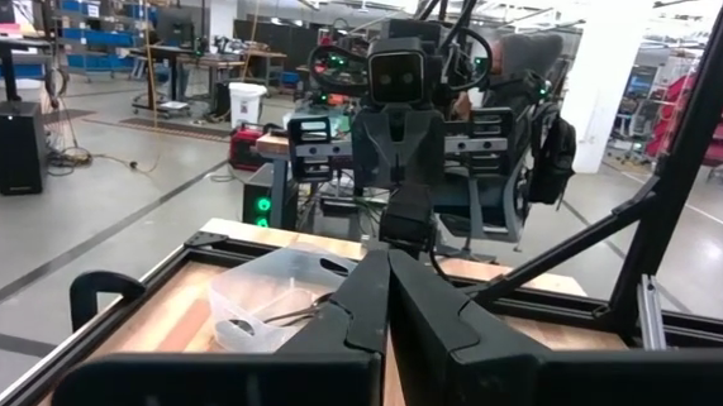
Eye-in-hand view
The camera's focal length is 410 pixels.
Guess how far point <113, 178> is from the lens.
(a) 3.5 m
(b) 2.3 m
a

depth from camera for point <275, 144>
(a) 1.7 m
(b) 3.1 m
a

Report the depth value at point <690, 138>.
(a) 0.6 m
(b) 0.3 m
a

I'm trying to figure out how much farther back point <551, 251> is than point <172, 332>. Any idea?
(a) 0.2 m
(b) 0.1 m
b

